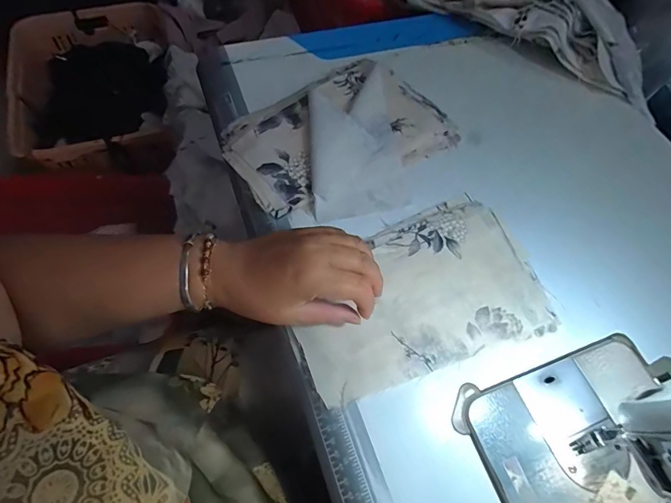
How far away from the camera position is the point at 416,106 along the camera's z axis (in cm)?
47.3

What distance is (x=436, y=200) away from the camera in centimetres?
42.8

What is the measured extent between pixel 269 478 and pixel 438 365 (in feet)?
0.578

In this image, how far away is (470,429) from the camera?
31.8 cm

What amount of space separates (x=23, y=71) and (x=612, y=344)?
150.5cm

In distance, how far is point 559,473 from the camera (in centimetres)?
30.7

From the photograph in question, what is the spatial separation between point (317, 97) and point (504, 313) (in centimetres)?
31.4

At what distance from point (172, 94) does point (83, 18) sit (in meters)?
0.624

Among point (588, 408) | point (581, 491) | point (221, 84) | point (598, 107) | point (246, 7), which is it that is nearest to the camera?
point (581, 491)

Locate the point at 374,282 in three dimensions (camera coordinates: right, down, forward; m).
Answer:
(0.032, 0.026, 0.320)

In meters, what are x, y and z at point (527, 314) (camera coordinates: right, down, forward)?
(0.180, 0.058, 0.364)

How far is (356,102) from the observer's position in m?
0.462

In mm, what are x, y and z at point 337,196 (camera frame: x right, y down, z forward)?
(2, -57, 404)

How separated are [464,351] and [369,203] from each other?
174 mm

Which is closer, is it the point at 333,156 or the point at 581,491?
the point at 581,491

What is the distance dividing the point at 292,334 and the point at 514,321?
0.204m

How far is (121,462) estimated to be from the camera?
187 mm

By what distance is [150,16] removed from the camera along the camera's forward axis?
1.196m

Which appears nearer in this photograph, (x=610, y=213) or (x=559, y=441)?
(x=559, y=441)

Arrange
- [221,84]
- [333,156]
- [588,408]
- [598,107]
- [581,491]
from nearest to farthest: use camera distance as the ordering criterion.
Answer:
1. [581,491]
2. [588,408]
3. [333,156]
4. [221,84]
5. [598,107]

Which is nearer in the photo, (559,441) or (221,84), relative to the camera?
(559,441)

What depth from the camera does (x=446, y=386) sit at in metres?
0.332

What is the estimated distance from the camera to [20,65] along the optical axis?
3.691ft
